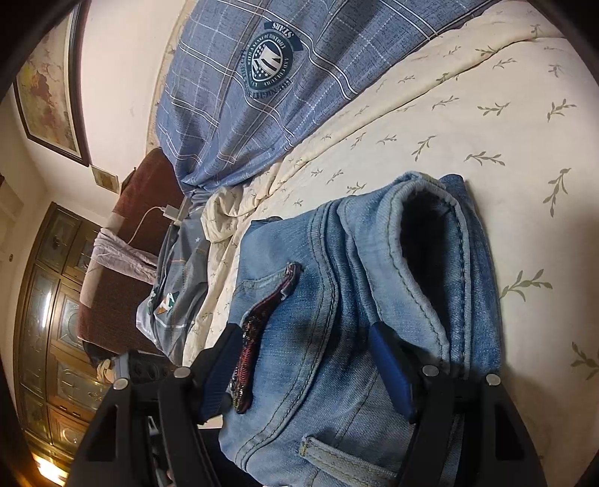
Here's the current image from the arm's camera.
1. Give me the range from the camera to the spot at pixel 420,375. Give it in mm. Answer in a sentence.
It's roughly 69 mm from the lens.
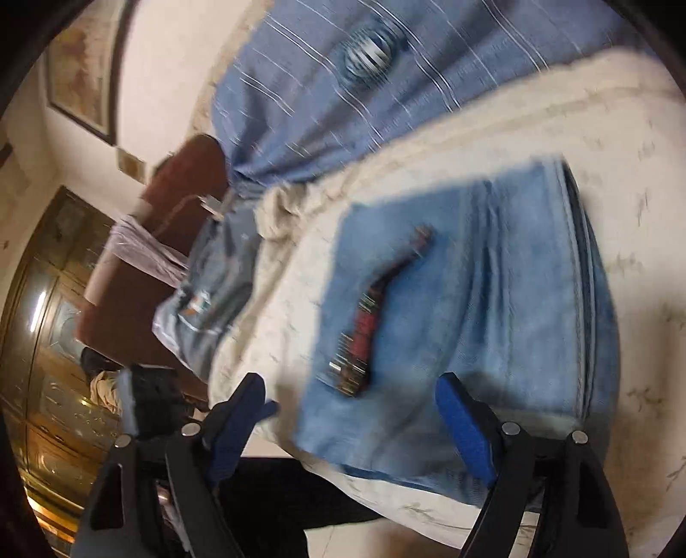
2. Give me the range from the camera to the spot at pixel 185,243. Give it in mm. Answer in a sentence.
It's roughly 810 mm from the lens.
